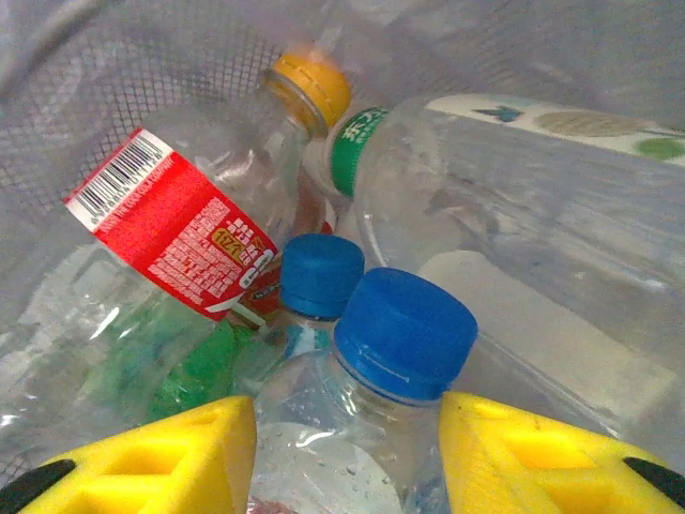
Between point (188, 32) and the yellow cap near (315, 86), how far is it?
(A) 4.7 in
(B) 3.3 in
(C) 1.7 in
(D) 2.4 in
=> C
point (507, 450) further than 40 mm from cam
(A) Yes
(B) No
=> A
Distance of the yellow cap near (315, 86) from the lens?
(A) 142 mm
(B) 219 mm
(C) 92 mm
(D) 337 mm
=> A
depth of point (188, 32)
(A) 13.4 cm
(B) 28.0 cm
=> A
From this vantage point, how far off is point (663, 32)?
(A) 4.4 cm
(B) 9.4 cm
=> B
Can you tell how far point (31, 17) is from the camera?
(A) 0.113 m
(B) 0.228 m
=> A
